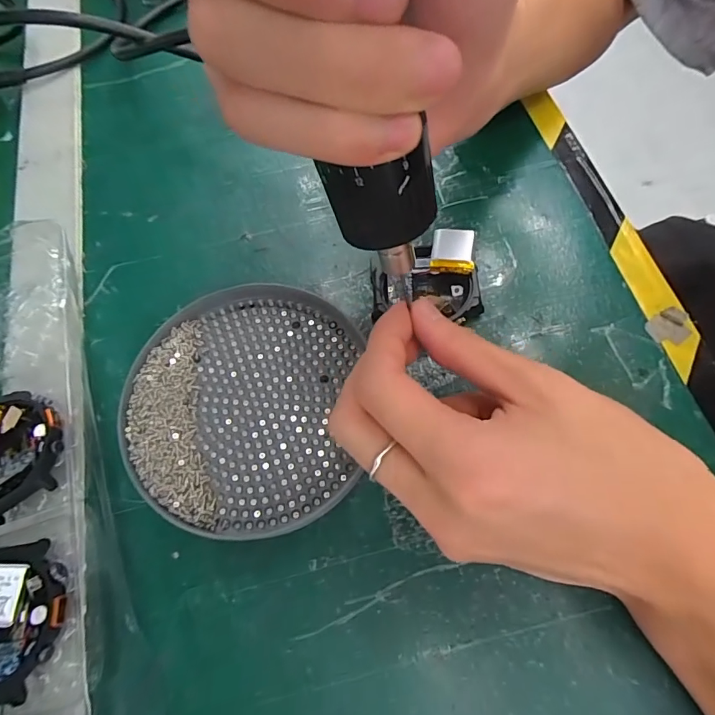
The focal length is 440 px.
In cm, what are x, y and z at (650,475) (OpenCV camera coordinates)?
(8.9, 3.6, 13.2)

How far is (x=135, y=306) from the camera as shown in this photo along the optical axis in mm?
235

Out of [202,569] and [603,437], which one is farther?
[202,569]

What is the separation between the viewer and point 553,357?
211 mm

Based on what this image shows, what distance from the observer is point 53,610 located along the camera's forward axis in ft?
0.54

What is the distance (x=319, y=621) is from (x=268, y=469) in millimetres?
63

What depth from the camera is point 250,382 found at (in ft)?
0.67

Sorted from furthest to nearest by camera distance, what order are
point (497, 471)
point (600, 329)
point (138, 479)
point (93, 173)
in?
point (93, 173), point (600, 329), point (138, 479), point (497, 471)

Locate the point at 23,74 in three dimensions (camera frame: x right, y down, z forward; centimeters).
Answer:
(-23.0, -19.4, 30.0)

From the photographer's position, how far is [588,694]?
0.524 feet

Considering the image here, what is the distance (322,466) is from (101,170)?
0.775 feet

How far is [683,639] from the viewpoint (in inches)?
5.43

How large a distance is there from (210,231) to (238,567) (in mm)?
178

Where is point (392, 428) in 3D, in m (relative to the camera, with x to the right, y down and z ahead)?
(0.011, 0.023, 0.141)

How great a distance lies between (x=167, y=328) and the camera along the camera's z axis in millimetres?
211

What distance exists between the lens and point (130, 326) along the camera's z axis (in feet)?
0.75

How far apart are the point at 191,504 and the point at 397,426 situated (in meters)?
0.10

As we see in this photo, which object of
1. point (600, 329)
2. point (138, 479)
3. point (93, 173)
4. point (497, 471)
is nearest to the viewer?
point (497, 471)

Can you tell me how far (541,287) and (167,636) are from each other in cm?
23.4

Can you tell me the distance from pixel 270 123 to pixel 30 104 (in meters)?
0.31

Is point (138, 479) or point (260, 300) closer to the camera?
point (138, 479)

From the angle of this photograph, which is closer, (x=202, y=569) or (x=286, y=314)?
(x=202, y=569)

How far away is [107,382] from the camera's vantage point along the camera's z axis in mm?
217
